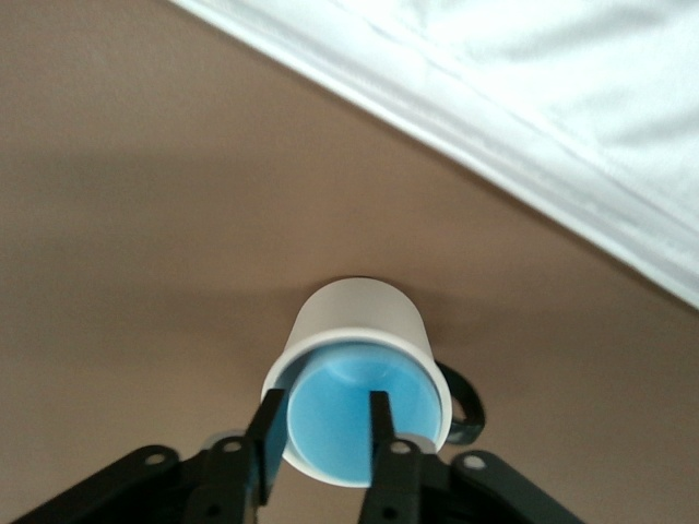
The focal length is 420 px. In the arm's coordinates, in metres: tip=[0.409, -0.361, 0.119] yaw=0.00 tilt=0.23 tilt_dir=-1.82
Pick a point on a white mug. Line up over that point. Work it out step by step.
White mug: at (356, 310)
Spot straight below the gripper: (336, 367)
Offset right in the image: about 0.009 m
Offset up in the image: about 0.020 m
Image right, in the arm's axes = (cos(yaw), sin(yaw)) = (cos(0.00), sin(0.00)) = (1.000, 0.000)
Image up, in the arm's axes = (-sin(yaw), cos(yaw)) = (0.000, 1.000)
Move = offset right * image right + offset up * image up = 0.009 * (1.000, 0.000) + 0.020 * (0.000, 1.000) = (0.009, 0.020) m
Goal = tip + move = (0.409, -0.361) + (0.009, 0.020) = (0.418, -0.341) m
Distance to move = sqrt(0.009^2 + 0.020^2) = 0.022 m
Lined up before the move (within 0.02 m)? 0.022 >= 0.02, so no
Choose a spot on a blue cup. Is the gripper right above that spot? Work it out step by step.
Blue cup: at (333, 376)
Spot straight below the gripper: (336, 367)
Offset right in the image: about -0.002 m
Offset up in the image: about -0.008 m
Image right, in the arm's axes = (cos(yaw), sin(yaw)) = (cos(0.00), sin(0.00)) = (1.000, 0.000)
Image up, in the arm's axes = (-sin(yaw), cos(yaw)) = (0.000, 1.000)
Move = offset right * image right + offset up * image up = -0.002 * (1.000, 0.000) + (-0.008) * (0.000, 1.000) = (-0.002, -0.008) m
Goal = tip + move = (0.409, -0.361) + (-0.002, -0.008) = (0.407, -0.369) m
Distance to move = sqrt((-0.002)^2 + (-0.008)^2) = 0.008 m
Lined up (within 0.02 m)? 0.008 < 0.02, so yes
